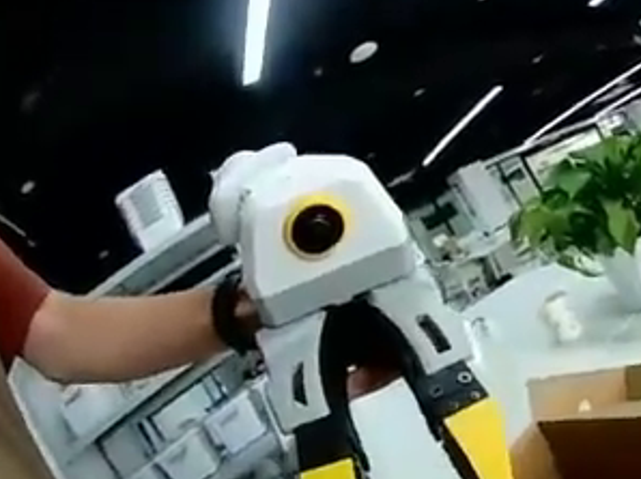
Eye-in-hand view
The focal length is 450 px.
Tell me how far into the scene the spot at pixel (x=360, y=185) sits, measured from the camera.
In camera coordinates, the spot at pixel (x=360, y=185) has a depth of 0.19 m.
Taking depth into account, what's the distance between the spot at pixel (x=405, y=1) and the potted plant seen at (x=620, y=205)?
The spot at pixel (x=405, y=1) and the potted plant seen at (x=620, y=205) are 3.05 m apart.
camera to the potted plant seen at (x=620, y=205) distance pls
From the lens, the potted plant seen at (x=620, y=205) is about 0.56 m away.
